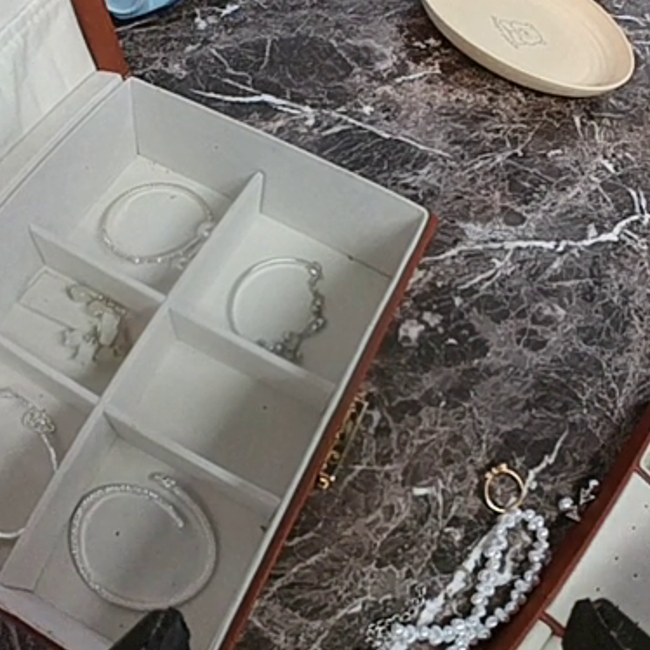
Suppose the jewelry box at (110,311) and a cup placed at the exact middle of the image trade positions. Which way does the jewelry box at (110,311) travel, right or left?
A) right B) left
A

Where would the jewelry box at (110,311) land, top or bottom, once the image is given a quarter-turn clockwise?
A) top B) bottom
A

